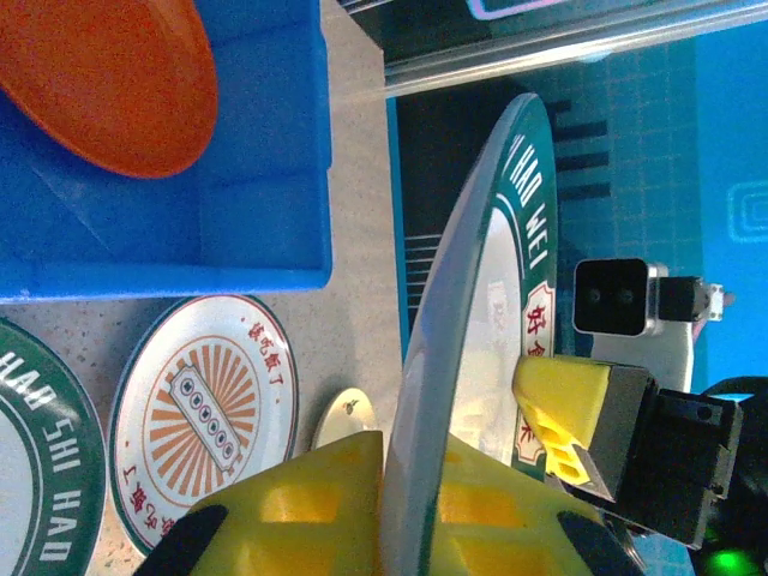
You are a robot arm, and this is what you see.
tool-frame move to the orange plate located at [109, 72]: left 0.154 metres, up 0.063 metres, forward 0.206 metres
